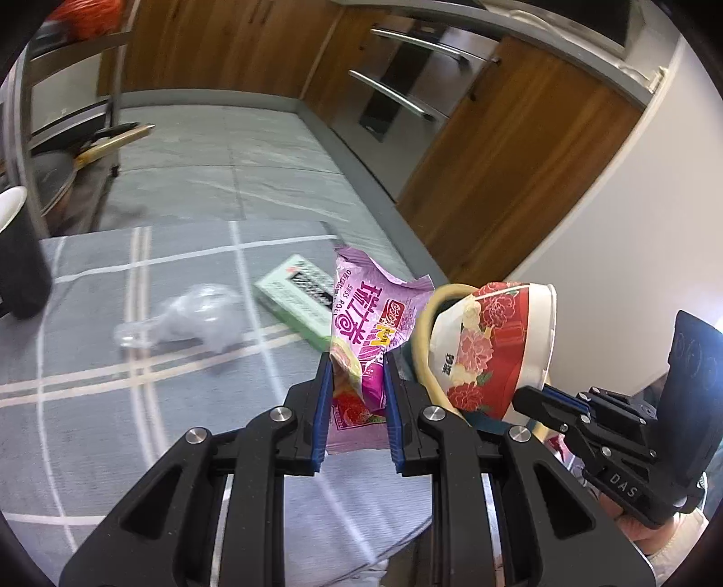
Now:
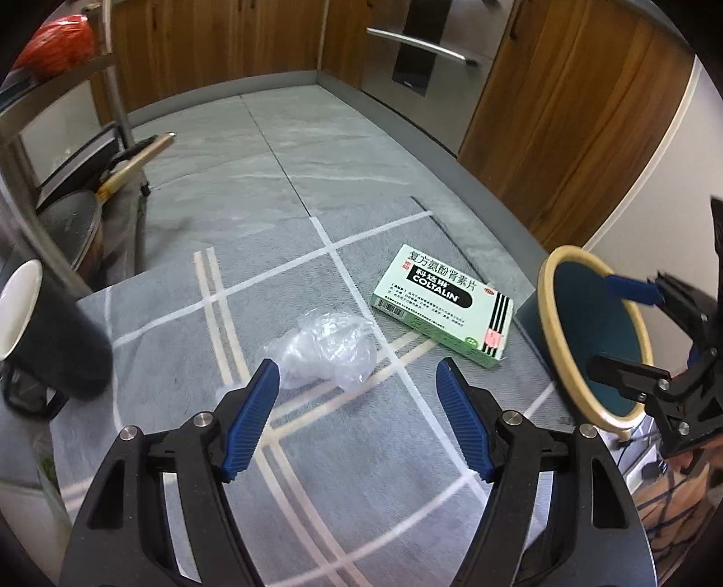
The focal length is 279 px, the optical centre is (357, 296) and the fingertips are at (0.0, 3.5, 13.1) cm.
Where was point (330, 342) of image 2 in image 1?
[203, 301]
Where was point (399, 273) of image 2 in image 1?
[281, 274]
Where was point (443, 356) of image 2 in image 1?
[305, 349]
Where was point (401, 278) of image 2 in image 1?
[281, 278]
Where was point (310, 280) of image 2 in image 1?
[214, 267]
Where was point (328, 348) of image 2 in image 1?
[201, 307]
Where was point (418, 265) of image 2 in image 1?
[302, 271]
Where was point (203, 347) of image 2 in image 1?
[119, 299]
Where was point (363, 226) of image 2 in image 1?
[271, 236]
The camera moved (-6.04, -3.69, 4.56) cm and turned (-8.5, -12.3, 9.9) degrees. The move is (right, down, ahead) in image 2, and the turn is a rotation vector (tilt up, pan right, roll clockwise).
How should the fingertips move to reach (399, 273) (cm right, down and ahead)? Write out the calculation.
Match in image 1: (281, 274)
Lens distortion: small
Without the rotation = (281, 274) rotated by (8.5, 12.3, -9.9) degrees = (336, 241)
Disparity in x = 336 - 399 = -63 px
Pixels from centre = 336 - 357 = -21 px
Depth = (focal length * move right - pixels from centre * move ahead) / disparity = (279 * (-6.04) - (-21) * 4.56) / (-63) = (-1685.16 - (-95.76)) / (-63) = -1589.4 / (-63) = 25.2 cm
Right of the camera = (x - centre x) * depth / focal length = (399 - 357) * 25.2 / 279 = 3.8 cm
Down from the camera = (y - centre y) * depth / focal length = (273 - 296) * 25.2 / 279 = -2.1 cm
Offset = (right, down, depth) - fingertips = (3.8, -2.1, 25.2) - (0.0, 3.5, 13.1) = (3.8, -5.6, 12.1) cm
Between the fingers? no
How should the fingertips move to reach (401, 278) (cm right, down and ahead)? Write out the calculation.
Match in image 1: (281, 278)
Lens distortion: small
Without the rotation = (281, 278) rotated by (8.5, 12.3, -9.9) degrees = (336, 245)
Disparity in x = 336 - 401 = -65 px
Pixels from centre = 336 - 357 = -21 px
Depth = (focal length * move right - pixels from centre * move ahead) / disparity = (279 * (-6.04) - (-21) * 4.56) / (-65) = (-1685.16 - (-95.76)) / (-65) = -1589.4 / (-65) = 24.5 cm
Right of the camera = (x - centre x) * depth / focal length = (401 - 357) * 24.5 / 279 = 3.9 cm
Down from the camera = (y - centre y) * depth / focal length = (278 - 296) * 24.5 / 279 = -1.6 cm
Offset = (right, down, depth) - fingertips = (3.9, -1.6, 24.5) - (0.0, 3.5, 13.1) = (3.9, -5.1, 11.4) cm
Between the fingers? no
